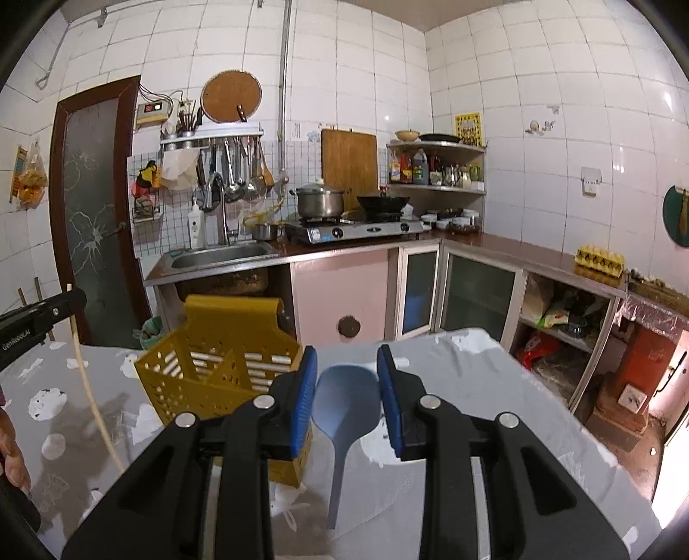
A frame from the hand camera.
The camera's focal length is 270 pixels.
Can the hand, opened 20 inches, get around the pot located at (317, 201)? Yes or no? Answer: yes
